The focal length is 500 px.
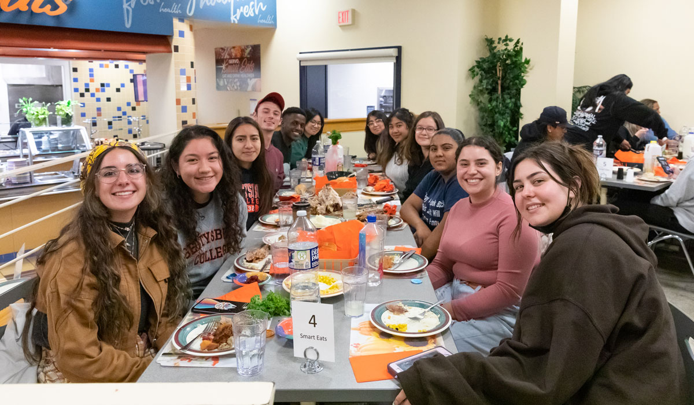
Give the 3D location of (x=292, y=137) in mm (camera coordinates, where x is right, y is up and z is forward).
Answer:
(-572, 682, 5281)

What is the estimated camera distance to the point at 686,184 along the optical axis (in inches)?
153

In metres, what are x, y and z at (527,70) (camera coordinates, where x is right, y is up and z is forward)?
(2.42, 1.76, 6.69)

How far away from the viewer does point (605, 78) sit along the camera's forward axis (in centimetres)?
777

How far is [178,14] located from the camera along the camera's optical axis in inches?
240

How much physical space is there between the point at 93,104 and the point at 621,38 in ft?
29.2

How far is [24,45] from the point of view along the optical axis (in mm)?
4988

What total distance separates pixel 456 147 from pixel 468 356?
6.11 ft

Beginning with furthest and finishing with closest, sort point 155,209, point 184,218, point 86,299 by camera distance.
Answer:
point 184,218 > point 155,209 > point 86,299

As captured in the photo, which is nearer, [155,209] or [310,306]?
[310,306]

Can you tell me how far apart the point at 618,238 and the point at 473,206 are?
1104mm

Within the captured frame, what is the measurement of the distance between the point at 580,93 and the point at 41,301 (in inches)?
325

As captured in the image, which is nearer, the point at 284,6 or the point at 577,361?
the point at 577,361

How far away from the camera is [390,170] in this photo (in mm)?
4613

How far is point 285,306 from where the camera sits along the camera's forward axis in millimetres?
1700

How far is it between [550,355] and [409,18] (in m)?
6.32

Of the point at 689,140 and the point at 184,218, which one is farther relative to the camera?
the point at 689,140

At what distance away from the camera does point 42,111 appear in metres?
6.16

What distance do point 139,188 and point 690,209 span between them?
13.3 ft

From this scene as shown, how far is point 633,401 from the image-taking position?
1174mm

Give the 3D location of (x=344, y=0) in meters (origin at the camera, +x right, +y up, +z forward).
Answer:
(-0.03, 2.94, 7.29)

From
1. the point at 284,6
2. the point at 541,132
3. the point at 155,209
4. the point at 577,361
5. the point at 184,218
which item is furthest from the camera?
the point at 284,6

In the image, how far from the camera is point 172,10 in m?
6.03
